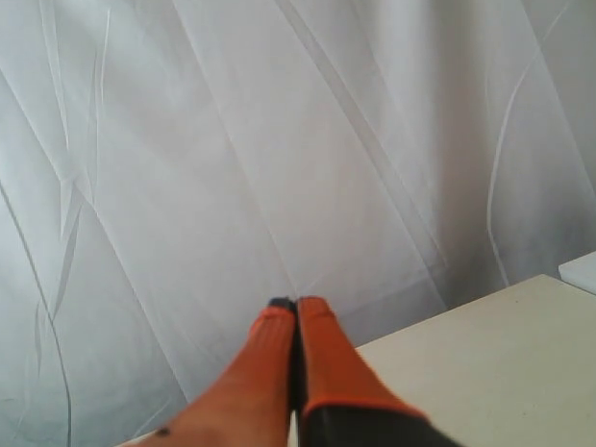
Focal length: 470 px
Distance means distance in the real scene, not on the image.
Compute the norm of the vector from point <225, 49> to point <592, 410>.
63.9 centimeters.

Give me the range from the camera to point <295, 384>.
10.3 centimeters.

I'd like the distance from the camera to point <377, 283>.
79.5 centimeters.

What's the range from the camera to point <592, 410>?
42.3 centimeters.

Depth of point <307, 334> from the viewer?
9.7 centimeters.

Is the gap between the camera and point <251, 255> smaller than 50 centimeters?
Nope.

